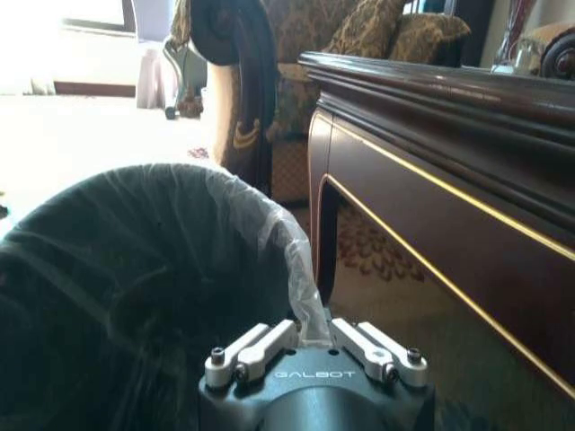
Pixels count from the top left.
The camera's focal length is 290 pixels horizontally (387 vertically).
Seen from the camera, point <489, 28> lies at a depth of 2.32 meters.
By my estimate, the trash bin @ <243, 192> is 0.21 meters from the camera.
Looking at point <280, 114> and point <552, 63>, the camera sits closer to point <280, 114>.
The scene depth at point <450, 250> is 0.41 meters.
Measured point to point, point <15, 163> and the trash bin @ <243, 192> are 1.82 meters apart.
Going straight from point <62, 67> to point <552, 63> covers 3.78 meters.
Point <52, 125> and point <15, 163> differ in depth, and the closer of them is point <15, 163>.
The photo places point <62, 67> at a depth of 2.84 meters.
